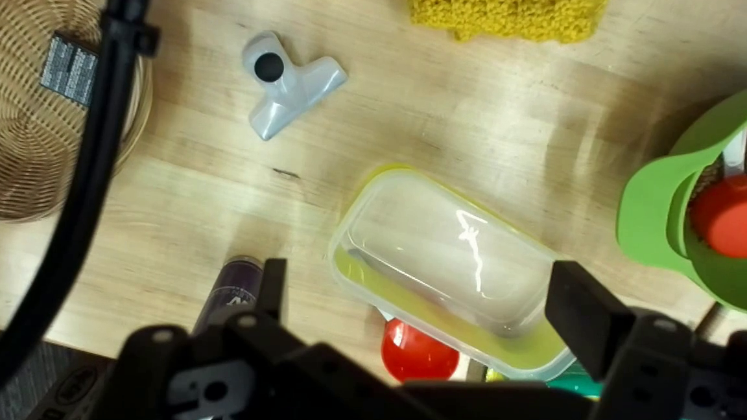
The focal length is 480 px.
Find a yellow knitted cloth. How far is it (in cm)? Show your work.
Position in the image: (537, 17)
Edge pixels: (412, 18), (600, 18)
Span in the image = 600 - 412 = 188 px
Physical span ≈ 12.6 cm
Distance from the camera = focal length * physical span / span in the image = 480 * 12.6 / 188 = 32.2 cm
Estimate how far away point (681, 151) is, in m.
0.35
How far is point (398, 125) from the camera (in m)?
0.41
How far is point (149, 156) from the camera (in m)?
0.42
